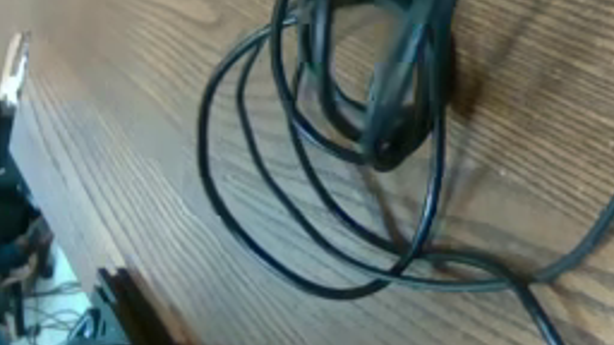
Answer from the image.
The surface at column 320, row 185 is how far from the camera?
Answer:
I'd estimate 37.9 centimetres.
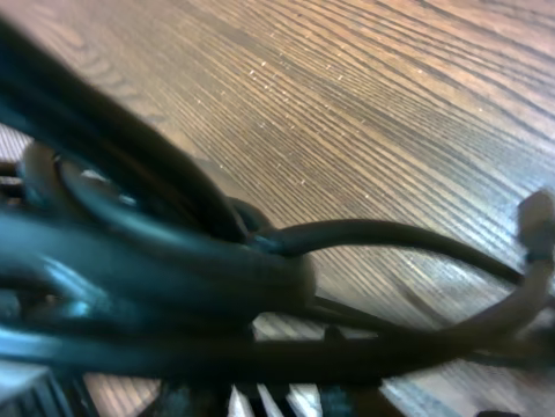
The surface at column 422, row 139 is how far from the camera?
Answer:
I'd estimate 20.3 centimetres.
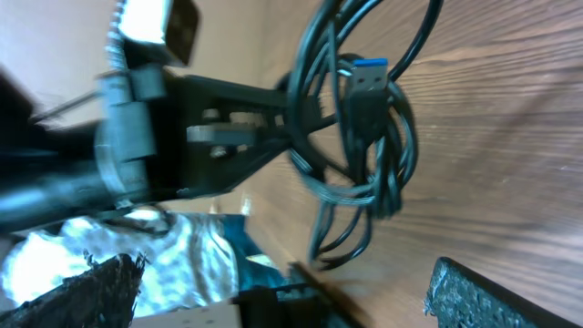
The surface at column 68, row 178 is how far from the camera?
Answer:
I'd estimate 15.8 centimetres.
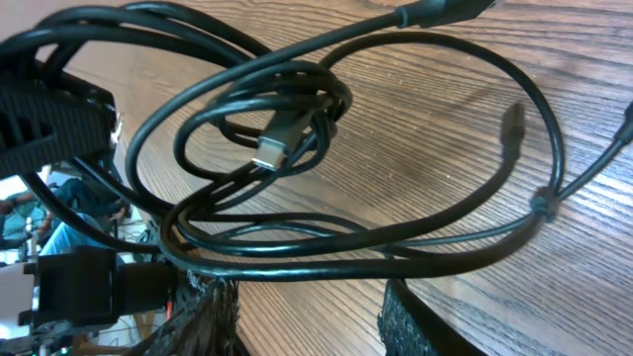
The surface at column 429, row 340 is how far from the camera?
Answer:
I'd estimate 6.1 centimetres.
